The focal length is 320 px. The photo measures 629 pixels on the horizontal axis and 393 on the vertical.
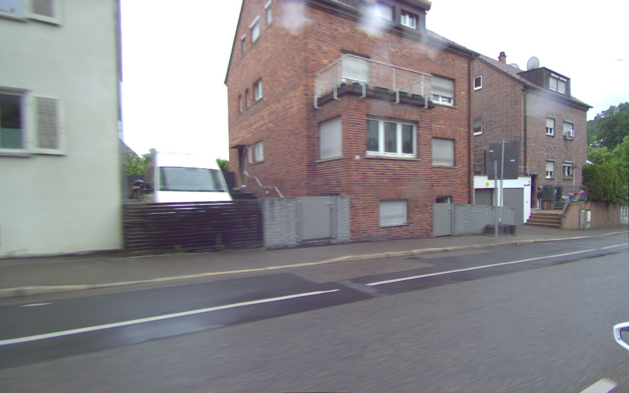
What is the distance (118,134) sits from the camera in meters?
7.75

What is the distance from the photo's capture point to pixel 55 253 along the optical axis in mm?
6916

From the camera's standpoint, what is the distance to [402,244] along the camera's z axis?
974 cm

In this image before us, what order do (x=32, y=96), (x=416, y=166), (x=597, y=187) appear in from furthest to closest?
(x=597, y=187) → (x=416, y=166) → (x=32, y=96)

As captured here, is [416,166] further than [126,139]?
Yes

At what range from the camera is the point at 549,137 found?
22.5m

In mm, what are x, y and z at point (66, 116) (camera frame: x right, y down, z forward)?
(-5459, -1716, 7023)

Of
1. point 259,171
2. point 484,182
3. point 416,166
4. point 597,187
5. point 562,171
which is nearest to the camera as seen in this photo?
point 416,166

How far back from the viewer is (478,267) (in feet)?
23.8

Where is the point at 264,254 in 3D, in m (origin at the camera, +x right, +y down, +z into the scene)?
(-1.36, 1.38, 8.32)

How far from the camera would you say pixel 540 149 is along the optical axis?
2173 centimetres

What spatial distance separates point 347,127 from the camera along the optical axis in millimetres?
10154

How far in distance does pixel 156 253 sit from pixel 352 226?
18.7ft

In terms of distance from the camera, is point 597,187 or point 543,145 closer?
point 597,187

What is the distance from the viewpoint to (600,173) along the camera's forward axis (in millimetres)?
19581

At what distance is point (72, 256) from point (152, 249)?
1552mm

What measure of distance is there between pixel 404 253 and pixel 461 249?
2.25 m

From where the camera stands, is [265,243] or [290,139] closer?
[265,243]

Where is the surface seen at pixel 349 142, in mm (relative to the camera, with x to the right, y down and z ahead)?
(1030, -1716, 10227)

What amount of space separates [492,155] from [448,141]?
2283 millimetres

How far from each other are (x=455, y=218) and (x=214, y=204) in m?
9.64

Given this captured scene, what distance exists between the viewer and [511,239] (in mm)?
12153

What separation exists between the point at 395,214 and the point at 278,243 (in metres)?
4.68
